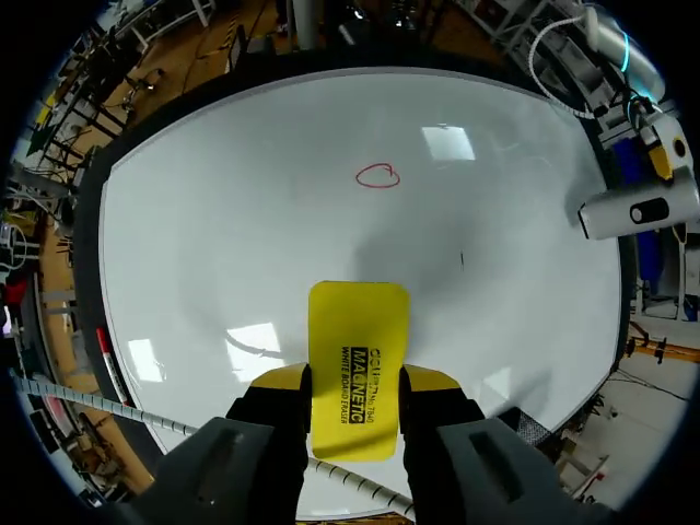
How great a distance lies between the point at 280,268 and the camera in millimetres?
189

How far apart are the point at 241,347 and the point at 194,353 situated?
61mm

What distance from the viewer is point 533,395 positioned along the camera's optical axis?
0.205 m

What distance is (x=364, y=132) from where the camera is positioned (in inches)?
7.74

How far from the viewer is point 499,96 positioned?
0.690ft

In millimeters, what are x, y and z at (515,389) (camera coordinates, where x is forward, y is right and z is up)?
(203, 197, -150)

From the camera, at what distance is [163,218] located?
0.596 ft

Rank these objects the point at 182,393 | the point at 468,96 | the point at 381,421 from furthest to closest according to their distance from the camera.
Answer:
the point at 468,96, the point at 182,393, the point at 381,421

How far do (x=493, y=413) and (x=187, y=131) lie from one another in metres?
0.502

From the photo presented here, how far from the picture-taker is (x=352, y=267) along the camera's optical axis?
193 millimetres

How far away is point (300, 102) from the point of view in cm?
19.3

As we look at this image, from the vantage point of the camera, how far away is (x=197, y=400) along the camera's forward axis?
0.586 ft

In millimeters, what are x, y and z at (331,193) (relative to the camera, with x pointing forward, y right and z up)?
(193, -21, 65)

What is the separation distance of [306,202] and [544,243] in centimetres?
27.1

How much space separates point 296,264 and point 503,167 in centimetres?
24.6

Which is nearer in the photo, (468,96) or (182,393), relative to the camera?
(182,393)

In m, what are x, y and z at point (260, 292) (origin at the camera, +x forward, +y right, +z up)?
(0.188, -0.082, -0.021)

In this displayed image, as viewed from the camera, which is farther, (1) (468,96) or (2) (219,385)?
(1) (468,96)

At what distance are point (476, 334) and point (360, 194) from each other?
174mm

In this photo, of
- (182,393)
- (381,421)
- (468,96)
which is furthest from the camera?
(468,96)

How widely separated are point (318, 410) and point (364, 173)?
18.5 cm

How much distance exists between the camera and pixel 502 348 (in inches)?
7.93

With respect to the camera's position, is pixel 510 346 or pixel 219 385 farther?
pixel 510 346
